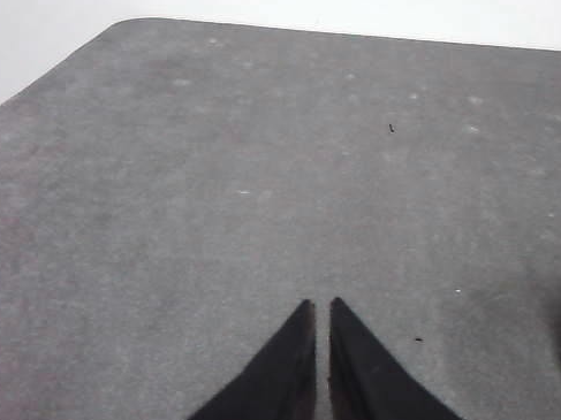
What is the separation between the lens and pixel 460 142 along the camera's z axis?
44.7 cm

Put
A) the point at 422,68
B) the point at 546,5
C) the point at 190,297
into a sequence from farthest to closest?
the point at 546,5 > the point at 422,68 > the point at 190,297

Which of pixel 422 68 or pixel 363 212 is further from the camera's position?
pixel 422 68

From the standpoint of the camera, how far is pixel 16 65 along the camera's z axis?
29.78 inches

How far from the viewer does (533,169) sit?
16.17 inches

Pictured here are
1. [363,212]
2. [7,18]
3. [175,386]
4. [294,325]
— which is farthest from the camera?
[7,18]

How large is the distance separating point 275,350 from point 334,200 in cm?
27.3

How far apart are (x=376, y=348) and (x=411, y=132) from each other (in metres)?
0.39

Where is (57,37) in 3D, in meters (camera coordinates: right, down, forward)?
(-0.301, -0.235, 0.730)

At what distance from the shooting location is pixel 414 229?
0.34 metres

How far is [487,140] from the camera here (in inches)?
17.75

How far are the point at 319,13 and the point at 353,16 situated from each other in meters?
0.04

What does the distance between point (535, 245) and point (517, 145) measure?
147 mm

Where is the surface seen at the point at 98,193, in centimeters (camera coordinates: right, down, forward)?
(-12.2, -1.1, 36.6)

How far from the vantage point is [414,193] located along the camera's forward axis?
37.7cm

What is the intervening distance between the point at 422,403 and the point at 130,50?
0.60 metres

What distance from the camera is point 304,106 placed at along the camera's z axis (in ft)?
1.63

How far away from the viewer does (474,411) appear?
0.761 ft

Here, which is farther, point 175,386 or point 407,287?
point 407,287

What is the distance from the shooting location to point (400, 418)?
75 millimetres

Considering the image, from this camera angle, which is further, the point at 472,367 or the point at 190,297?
the point at 190,297

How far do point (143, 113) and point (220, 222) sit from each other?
0.18 meters

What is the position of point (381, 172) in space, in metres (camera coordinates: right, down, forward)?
(0.079, -0.030, 0.400)
